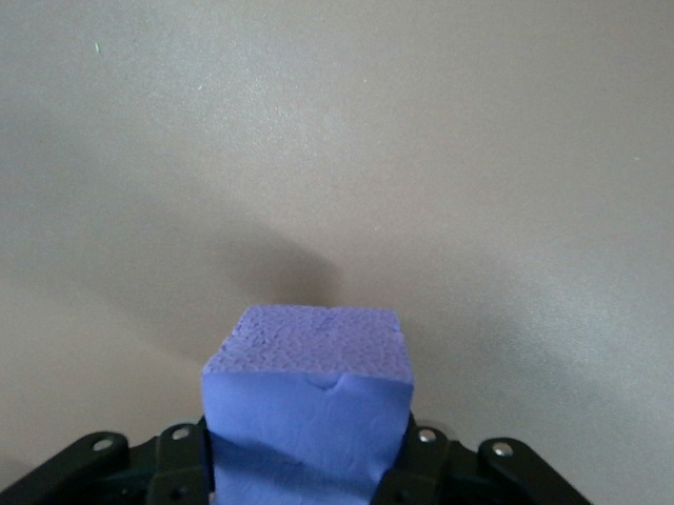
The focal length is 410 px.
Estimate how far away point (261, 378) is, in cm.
11.4
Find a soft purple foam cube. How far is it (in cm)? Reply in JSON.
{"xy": [308, 384], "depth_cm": 11.3}
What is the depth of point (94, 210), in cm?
20.1
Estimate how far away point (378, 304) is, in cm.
20.8
